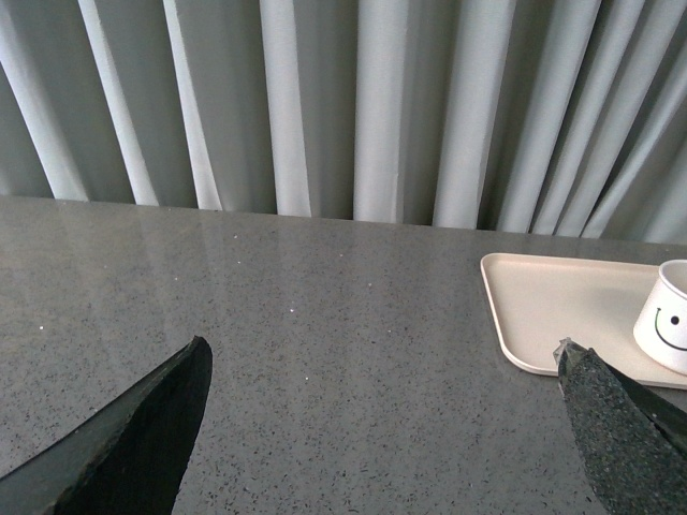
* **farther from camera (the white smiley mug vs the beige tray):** The beige tray
